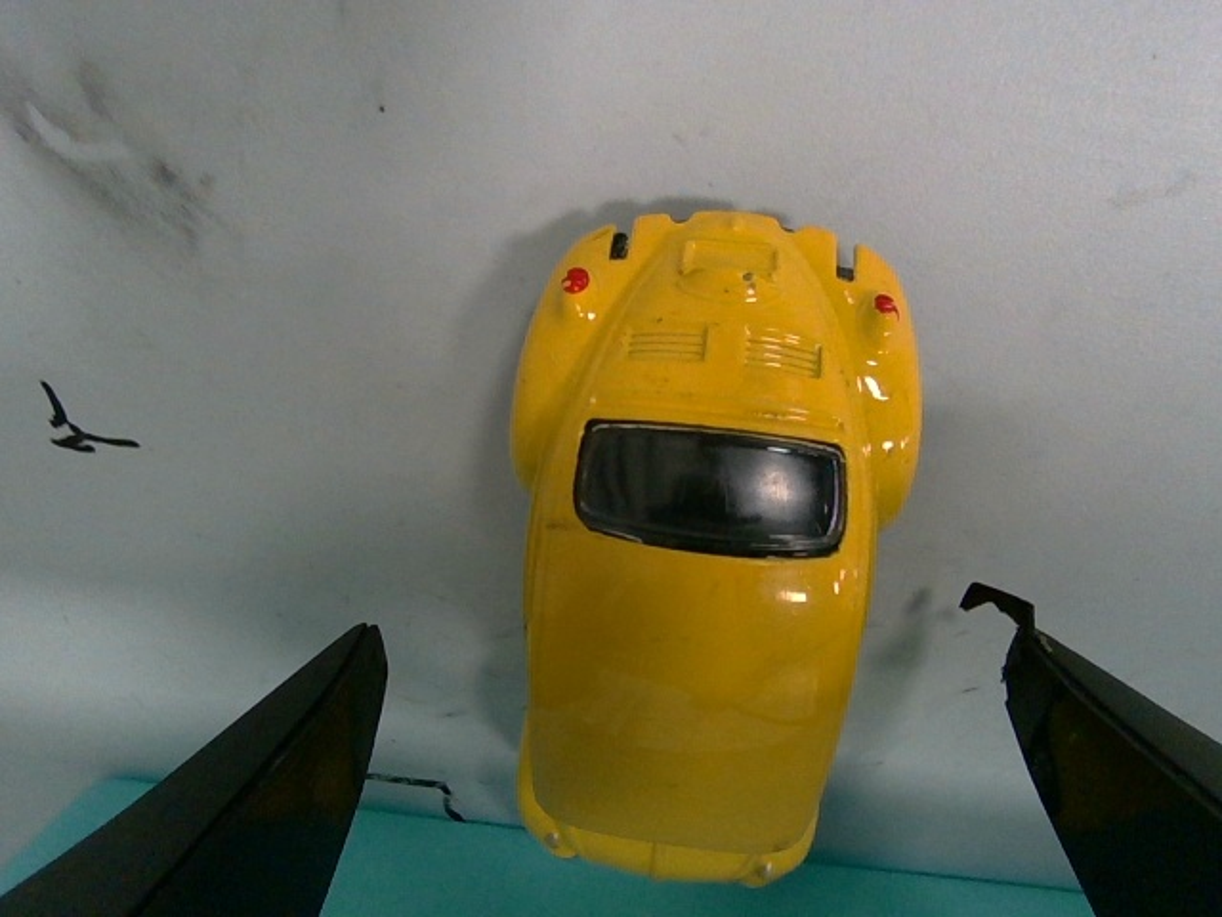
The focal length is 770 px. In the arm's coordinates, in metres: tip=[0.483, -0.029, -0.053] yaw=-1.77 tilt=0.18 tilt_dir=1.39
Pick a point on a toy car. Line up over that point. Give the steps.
Toy car: pixel (718, 392)
Where the gripper would land: (677, 630)
Gap right in the picture ≈ 0.002 m
Gap up in the picture ≈ 0.038 m
Picture right, in the arm's axes = (cos(yaw), sin(yaw)) = (cos(-1.77), sin(-1.77)) = (-0.198, -0.980)
Picture up, in the arm's axes = (-sin(yaw), cos(yaw)) = (0.980, -0.198)
Move = gap right × picture right + gap up × picture up = 0.002 × (-0.198, -0.980) + 0.038 × (0.980, -0.198) = (0.037, -0.009) m
Target = tip + move = (0.483, -0.029) + (0.037, -0.009) = (0.520, -0.038) m
Length of the move = √(0.037² + (-0.009)²) = 0.038 m
Lined up to begin with (within 0.02 m)? 0.038 ≥ 0.02, so no
